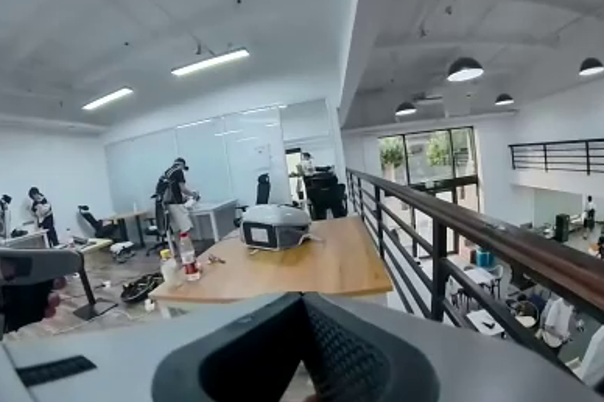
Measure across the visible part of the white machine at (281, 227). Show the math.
True size ≈ 37.7 cm
Endpoints: (241, 224), (306, 230)
Size in pixels = √((306 - 241)² + (230 - 224)²) = 65 px
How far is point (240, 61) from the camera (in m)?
4.224
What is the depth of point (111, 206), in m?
4.784
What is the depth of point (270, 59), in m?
4.184
